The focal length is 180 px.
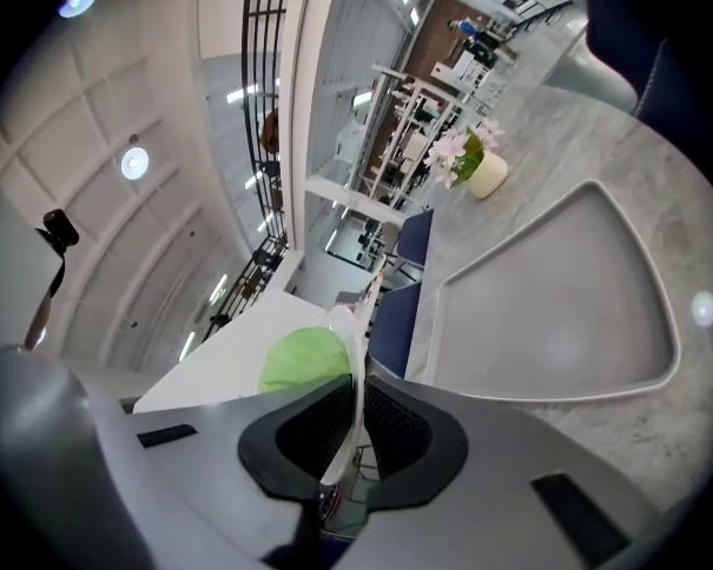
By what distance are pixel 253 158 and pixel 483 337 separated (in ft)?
14.36

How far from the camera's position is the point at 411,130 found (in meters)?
1.88

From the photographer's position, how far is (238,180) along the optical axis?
452.6 cm

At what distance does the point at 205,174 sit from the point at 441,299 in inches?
222.80

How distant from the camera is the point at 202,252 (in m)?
4.97

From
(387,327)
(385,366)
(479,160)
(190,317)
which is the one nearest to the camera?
(479,160)

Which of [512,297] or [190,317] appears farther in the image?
[190,317]

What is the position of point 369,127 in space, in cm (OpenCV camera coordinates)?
(18.3, -219.4, 201.6)

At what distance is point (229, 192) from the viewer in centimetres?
396.4

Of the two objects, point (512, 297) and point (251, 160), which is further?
point (251, 160)

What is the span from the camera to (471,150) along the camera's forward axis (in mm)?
326

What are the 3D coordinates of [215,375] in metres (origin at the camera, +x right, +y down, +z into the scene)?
(-2.199, 1.391, 2.140)

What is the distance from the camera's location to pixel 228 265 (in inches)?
256.42

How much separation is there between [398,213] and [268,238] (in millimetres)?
4103

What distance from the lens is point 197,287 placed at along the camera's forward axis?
521.3 cm

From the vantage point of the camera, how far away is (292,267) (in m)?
4.75

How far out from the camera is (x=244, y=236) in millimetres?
5592

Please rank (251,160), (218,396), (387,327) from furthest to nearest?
(251,160), (218,396), (387,327)

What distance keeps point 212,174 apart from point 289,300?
382.3cm

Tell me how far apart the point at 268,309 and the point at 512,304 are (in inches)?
124.23

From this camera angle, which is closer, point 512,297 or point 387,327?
point 512,297

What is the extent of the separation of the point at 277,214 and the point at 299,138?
8.573 feet

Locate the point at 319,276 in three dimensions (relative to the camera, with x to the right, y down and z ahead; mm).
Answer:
(-1185, -288, 5691)
